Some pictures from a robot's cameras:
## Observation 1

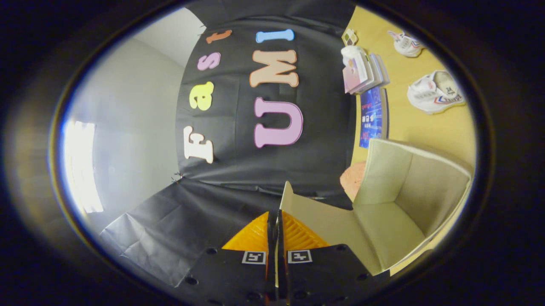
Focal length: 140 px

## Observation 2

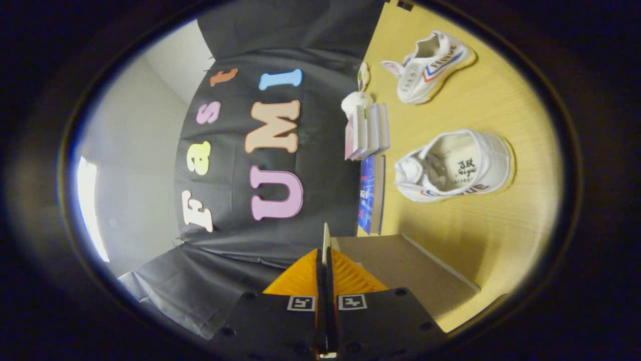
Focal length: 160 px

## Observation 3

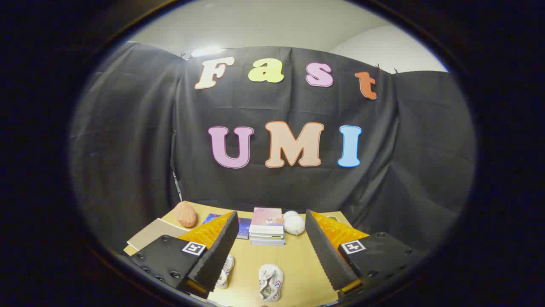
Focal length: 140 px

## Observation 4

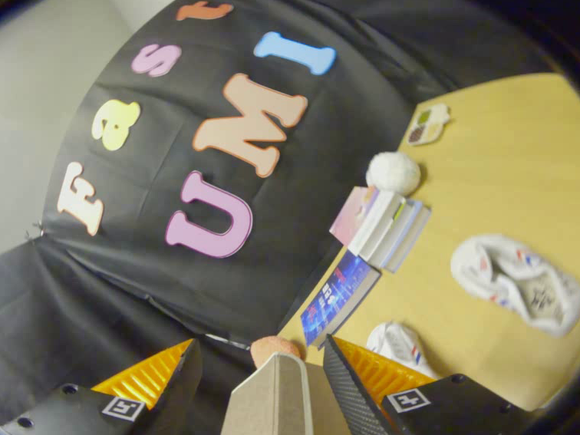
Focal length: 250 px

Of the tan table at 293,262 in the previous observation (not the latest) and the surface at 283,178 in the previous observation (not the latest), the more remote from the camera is the surface at 283,178 in the previous observation (not the latest).
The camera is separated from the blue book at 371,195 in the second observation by 49.0 centimeters.
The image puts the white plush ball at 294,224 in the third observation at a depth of 60.6 centimeters.
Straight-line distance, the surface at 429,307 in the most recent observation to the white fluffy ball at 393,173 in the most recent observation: 34.6 centimeters.
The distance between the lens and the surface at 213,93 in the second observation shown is 85.1 centimeters.
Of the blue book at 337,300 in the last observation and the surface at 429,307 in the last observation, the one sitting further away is the blue book at 337,300 in the last observation.
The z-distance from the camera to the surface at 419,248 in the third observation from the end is 24.8 centimeters.
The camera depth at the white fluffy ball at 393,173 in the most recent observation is 54.7 centimeters.
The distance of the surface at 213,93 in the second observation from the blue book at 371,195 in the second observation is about 138.4 centimeters.
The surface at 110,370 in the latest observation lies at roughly 53.6 centimeters from the camera.
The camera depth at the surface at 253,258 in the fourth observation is 92.4 centimeters.
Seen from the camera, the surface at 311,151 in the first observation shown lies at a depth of 84.0 centimeters.
